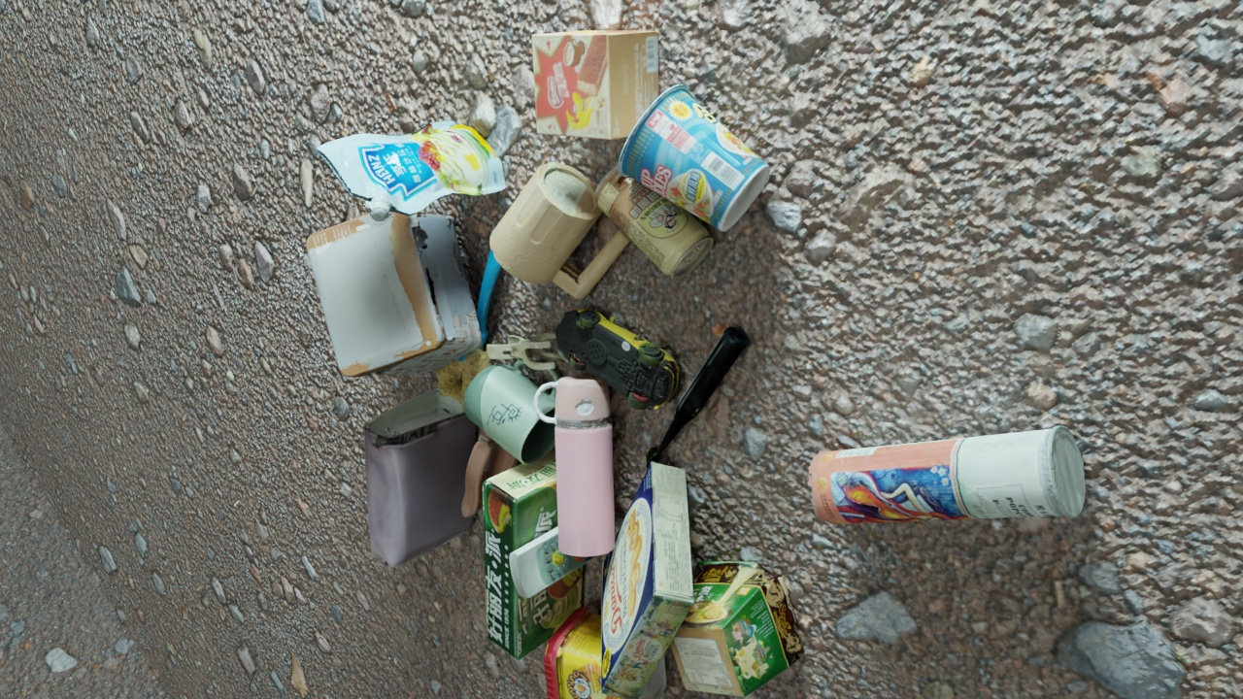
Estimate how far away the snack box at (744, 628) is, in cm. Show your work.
Endpoints: (738, 561), (738, 696)
Real size ≈ 14.3 cm
Apparent size = 696 - 561 = 135 px
Focal length ≈ 890 px
Distance = focal length · real size / apparent size = 890 · 14.3 / 135 = 94.3 cm
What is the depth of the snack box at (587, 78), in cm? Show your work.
Endpoints: (534, 85), (658, 85)
Real size ≈ 11.7 cm
Apparent size = 658 - 534 = 124 px
Distance = focal length · real size / apparent size = 890 · 11.7 / 124 = 84.0 cm
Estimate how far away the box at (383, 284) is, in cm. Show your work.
Endpoints: (365, 214), (407, 375)
Real size ≈ 19.5 cm
Apparent size = √((407 - 365)² + (375 - 214)²) = 166 px
Distance = focal length · real size / apparent size = 890 · 19.5 / 166 = 104.5 cm
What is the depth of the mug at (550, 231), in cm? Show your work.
Endpoints: (588, 177), (514, 277)
Real size ≈ 13.1 cm
Apparent size = √((588 - 514)² + (277 - 177)²) = 124 px
Distance = focal length · real size / apparent size = 890 · 13.1 / 124 = 94.0 cm
